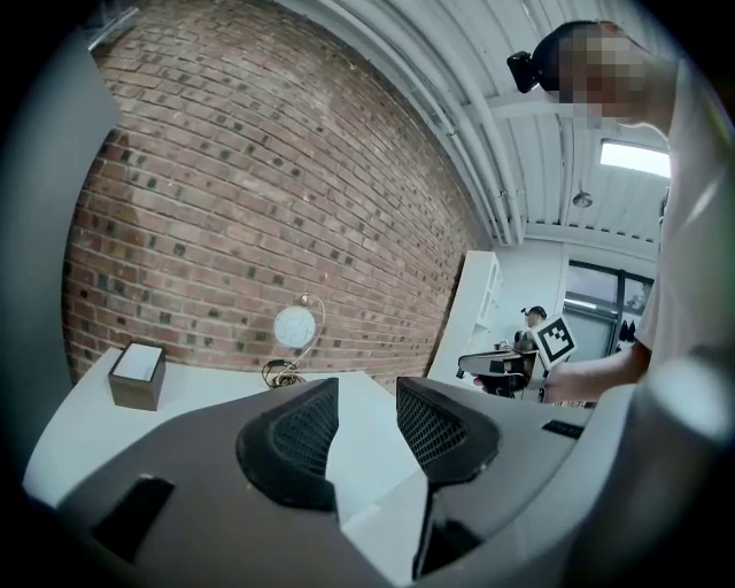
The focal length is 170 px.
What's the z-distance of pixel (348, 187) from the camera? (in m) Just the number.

0.716

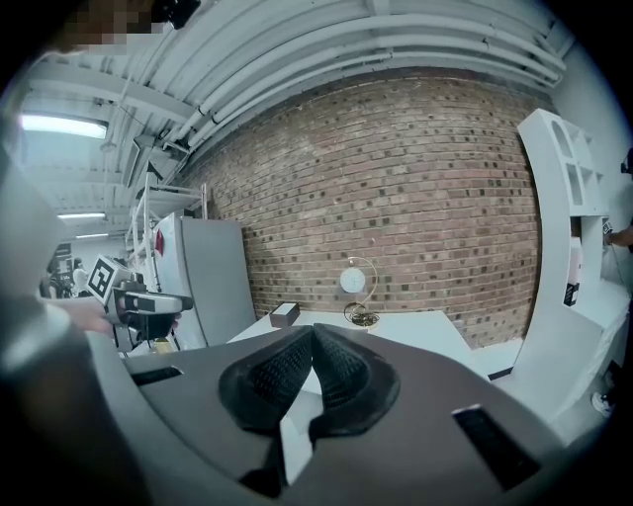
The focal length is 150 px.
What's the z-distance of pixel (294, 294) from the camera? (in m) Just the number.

1.103

